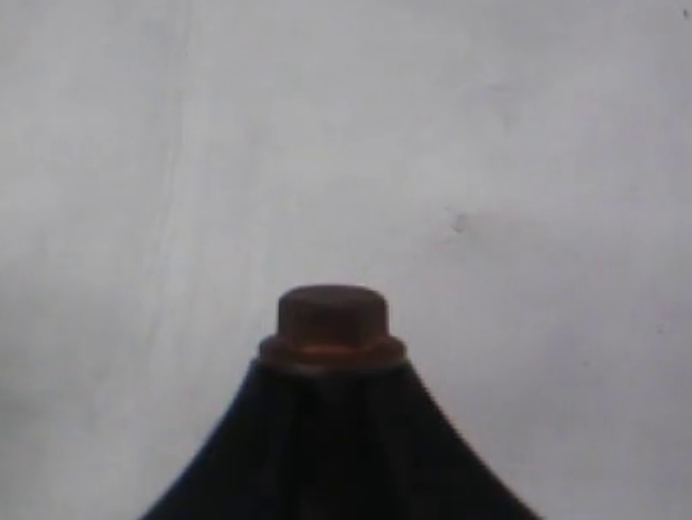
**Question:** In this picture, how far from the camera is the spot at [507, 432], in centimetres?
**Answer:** 39.7cm

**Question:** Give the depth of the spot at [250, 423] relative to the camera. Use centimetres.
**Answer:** 9.6cm

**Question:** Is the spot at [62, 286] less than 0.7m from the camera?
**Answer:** Yep

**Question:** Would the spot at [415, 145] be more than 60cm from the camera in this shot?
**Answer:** Nope

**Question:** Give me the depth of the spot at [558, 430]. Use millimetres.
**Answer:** 401mm

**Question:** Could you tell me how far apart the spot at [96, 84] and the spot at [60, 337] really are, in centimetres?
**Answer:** 11.6cm

